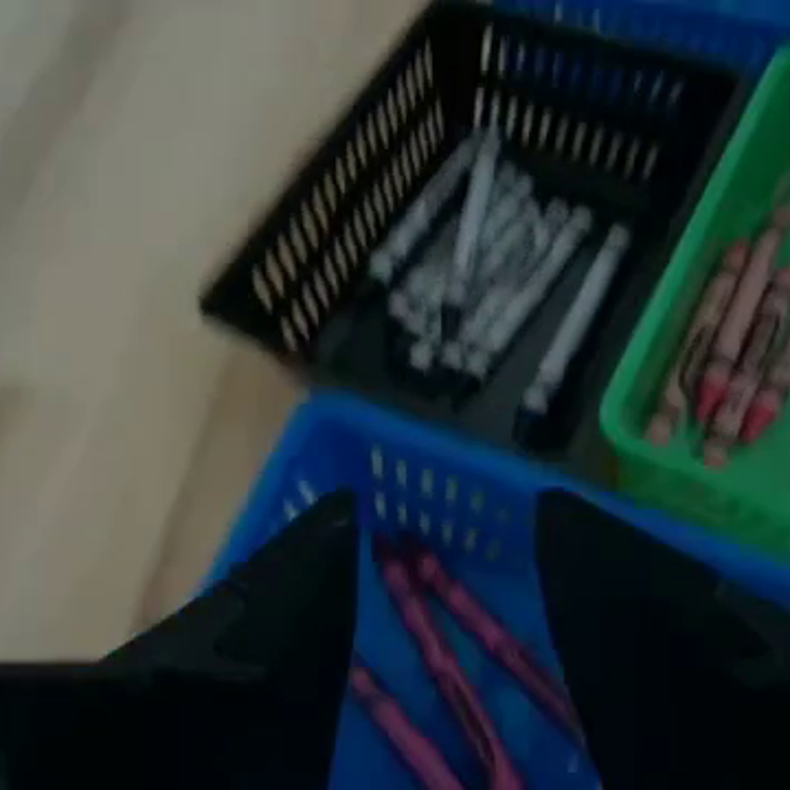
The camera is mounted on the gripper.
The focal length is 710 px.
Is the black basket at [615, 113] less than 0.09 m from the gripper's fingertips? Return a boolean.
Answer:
false
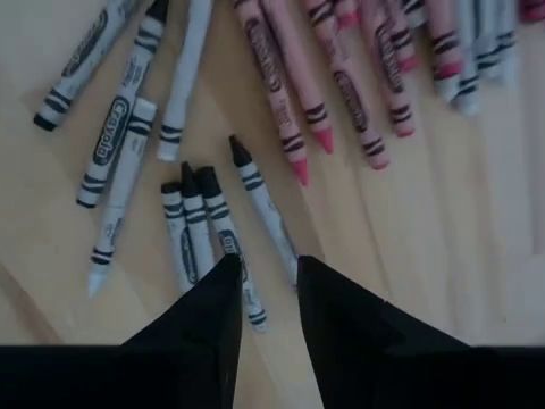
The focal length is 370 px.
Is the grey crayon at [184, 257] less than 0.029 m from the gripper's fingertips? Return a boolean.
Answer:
false
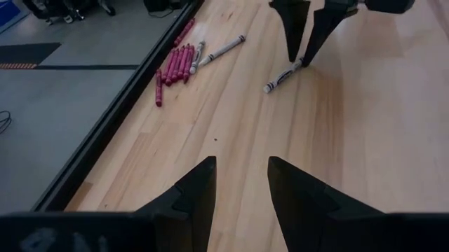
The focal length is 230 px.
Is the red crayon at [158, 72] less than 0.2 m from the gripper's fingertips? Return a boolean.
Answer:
false
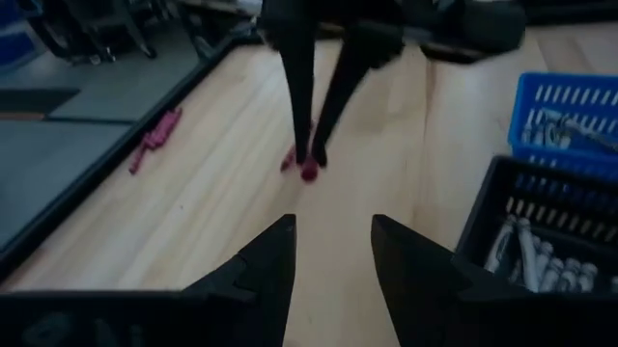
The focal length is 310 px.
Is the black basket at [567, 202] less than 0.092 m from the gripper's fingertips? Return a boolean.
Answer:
false
